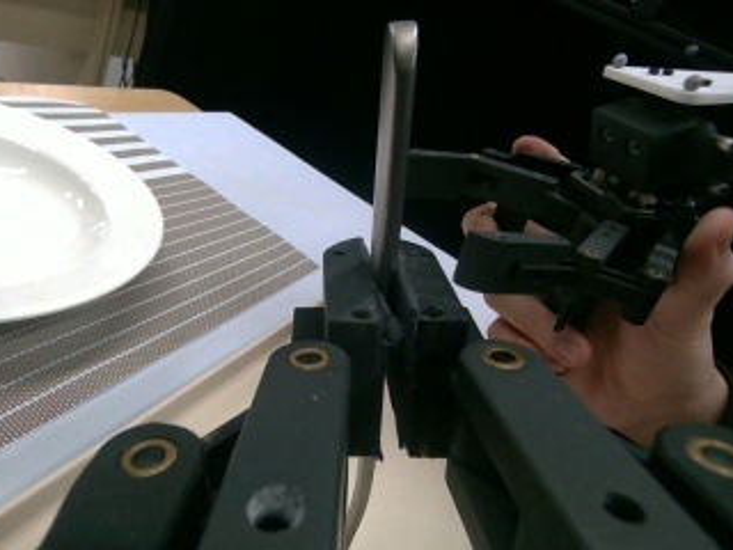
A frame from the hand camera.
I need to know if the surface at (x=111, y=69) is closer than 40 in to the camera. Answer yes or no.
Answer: No
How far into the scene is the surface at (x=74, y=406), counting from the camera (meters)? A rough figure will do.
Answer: 0.21 m
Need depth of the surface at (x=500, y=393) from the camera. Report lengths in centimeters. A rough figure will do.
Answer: 7 cm
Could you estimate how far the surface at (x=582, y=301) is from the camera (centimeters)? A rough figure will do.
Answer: 24 cm
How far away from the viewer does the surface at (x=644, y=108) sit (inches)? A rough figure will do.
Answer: 9 in
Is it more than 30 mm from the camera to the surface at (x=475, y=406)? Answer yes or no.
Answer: Yes
